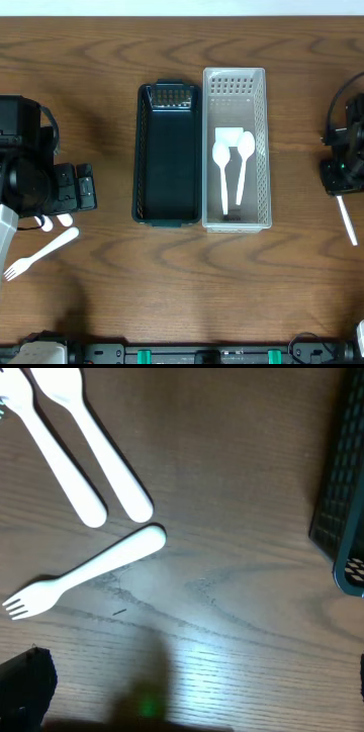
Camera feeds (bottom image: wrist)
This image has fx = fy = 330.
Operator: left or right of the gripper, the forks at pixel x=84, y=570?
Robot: left
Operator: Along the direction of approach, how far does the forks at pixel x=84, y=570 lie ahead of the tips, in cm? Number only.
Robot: 18.3
